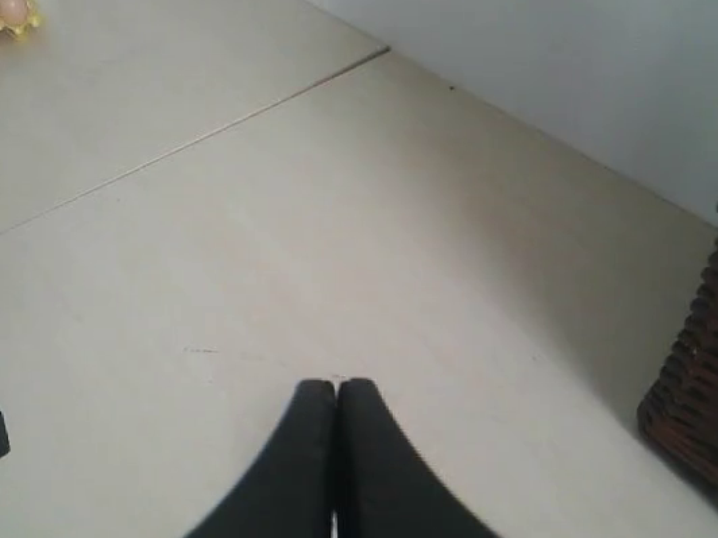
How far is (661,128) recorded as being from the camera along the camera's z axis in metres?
0.601

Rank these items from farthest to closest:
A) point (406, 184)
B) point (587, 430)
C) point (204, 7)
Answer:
point (204, 7)
point (406, 184)
point (587, 430)

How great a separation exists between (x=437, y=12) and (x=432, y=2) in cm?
1.3

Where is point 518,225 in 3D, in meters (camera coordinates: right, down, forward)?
(0.149, -0.040, 0.626)

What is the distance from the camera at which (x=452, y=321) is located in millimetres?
556

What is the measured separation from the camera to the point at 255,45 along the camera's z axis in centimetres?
87.1

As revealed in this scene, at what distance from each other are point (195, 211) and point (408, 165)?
0.224m

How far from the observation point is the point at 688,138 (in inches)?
23.07

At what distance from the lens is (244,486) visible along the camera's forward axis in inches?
3.23

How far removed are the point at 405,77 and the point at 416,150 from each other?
141 millimetres

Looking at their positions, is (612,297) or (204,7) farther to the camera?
(204,7)

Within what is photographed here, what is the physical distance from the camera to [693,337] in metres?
0.391

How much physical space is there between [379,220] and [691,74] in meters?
0.287

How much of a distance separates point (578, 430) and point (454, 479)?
0.320 feet

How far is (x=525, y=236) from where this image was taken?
2.022 ft

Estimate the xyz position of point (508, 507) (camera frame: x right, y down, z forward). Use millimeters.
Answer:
(98, 157, 453)

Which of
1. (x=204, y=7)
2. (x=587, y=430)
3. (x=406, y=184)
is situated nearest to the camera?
(x=587, y=430)

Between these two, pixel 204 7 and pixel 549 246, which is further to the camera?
pixel 204 7

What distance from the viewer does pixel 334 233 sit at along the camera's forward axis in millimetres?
630

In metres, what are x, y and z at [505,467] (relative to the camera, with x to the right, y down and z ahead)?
(0.101, 0.136, 0.471)

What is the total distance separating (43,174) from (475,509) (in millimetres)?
560

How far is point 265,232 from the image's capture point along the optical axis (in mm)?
636
